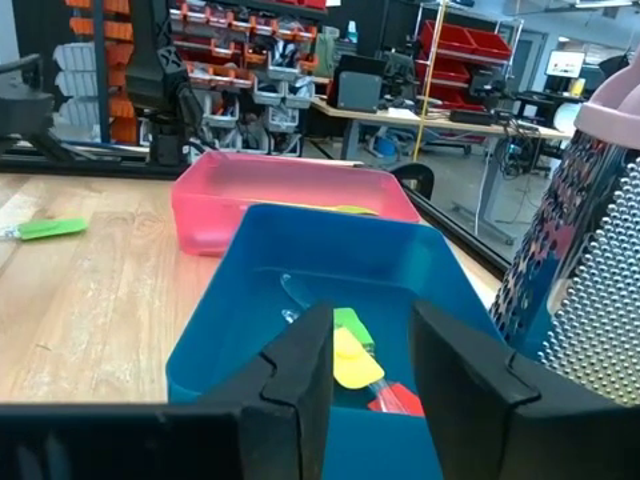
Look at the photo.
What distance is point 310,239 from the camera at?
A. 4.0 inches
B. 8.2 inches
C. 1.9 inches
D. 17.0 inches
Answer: D
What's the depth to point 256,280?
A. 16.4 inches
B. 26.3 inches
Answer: A
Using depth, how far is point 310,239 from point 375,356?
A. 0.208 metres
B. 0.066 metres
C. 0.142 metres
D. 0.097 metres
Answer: C
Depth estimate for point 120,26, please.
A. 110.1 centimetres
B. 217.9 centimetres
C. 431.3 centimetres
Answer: B
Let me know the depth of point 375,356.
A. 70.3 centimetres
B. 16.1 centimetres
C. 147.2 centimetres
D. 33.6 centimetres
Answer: D
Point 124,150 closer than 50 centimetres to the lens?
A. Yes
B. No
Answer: B
